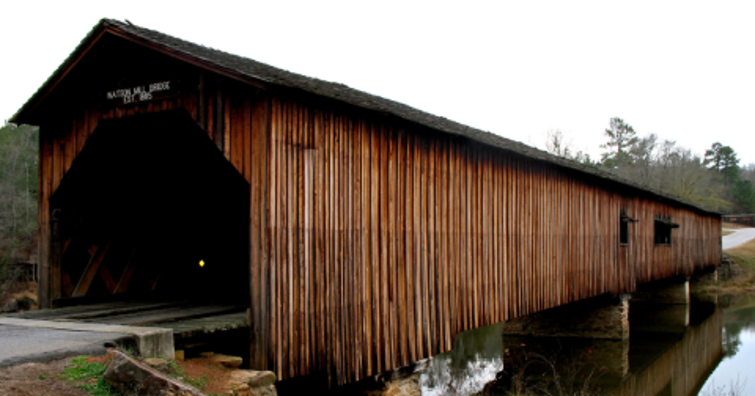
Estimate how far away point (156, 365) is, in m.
4.328
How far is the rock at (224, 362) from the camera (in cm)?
530.1
